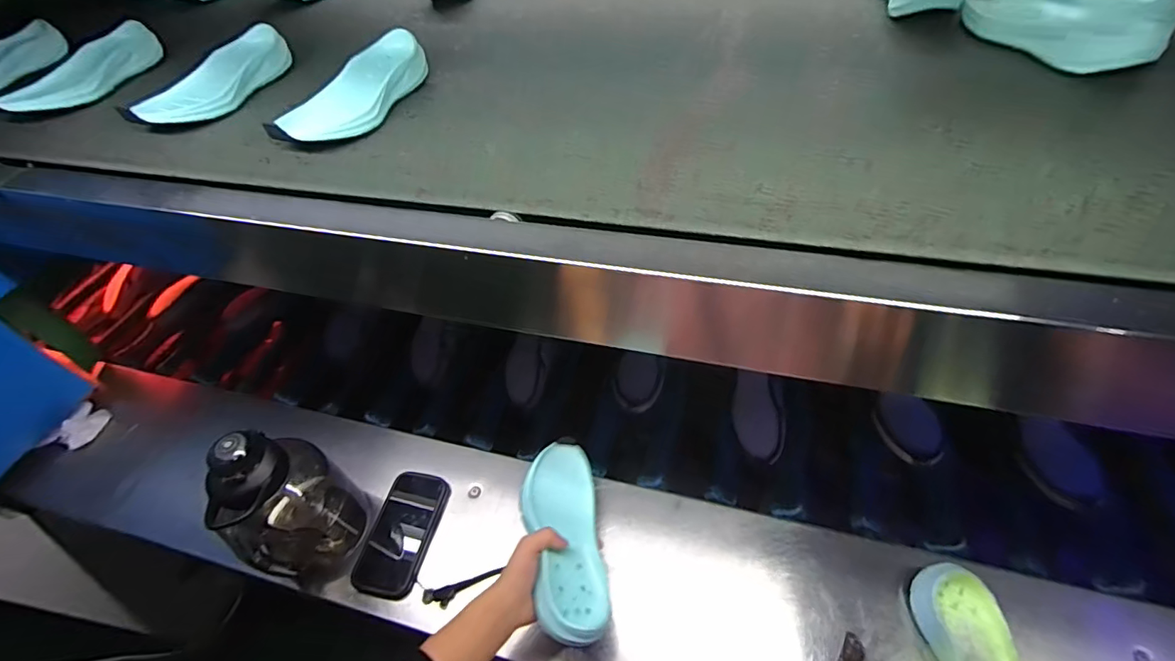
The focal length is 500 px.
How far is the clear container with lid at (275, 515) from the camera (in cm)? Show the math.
Opposite edges: (204, 512), (367, 513)
Real span ≈ 19.9 cm
Span in pixels = √((367 - 204)² + (513 - 512)²) = 163 px
Depth = focal length · real span / span in pixels = 500 · 19.9 / 163 = 61.0 cm
